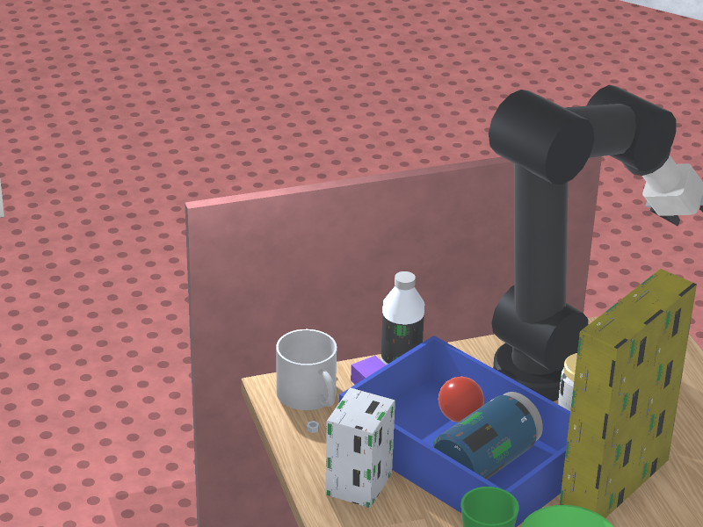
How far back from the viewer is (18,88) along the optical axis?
4875 mm

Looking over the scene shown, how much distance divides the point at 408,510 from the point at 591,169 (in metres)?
0.847

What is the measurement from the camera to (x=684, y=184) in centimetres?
257.1

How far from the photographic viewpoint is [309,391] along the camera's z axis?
2447 millimetres

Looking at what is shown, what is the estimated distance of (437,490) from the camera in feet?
7.565

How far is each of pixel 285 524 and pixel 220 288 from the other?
55.7 cm

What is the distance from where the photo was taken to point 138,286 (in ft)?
13.287

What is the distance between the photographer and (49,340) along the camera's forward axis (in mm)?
3863

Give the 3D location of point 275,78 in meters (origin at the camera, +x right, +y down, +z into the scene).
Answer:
(-0.222, -0.540, 4.959)

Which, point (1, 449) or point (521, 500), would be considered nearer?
point (521, 500)

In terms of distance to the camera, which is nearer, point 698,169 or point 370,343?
point 370,343

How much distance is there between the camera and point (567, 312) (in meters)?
2.435

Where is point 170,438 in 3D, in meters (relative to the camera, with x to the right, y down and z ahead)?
(-0.380, 0.369, 3.581)

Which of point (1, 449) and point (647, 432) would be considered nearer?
point (647, 432)

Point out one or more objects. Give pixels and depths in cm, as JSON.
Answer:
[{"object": "jar", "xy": [493, 434], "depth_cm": 230.0}]

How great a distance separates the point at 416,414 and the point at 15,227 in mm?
2051

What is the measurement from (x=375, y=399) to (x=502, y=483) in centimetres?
21.9

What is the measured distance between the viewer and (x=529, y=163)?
225.4 centimetres
